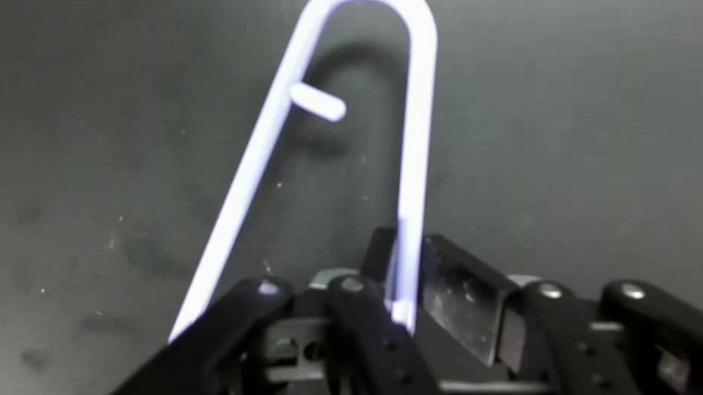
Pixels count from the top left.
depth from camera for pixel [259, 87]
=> Roughly 18.8 centimeters from the viewpoint.
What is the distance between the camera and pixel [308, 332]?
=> 11.9 centimeters from the camera.
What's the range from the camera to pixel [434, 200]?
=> I'd estimate 19.6 centimeters.
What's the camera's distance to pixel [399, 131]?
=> 19.3 centimeters.
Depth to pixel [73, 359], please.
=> I'd estimate 19.6 centimeters.
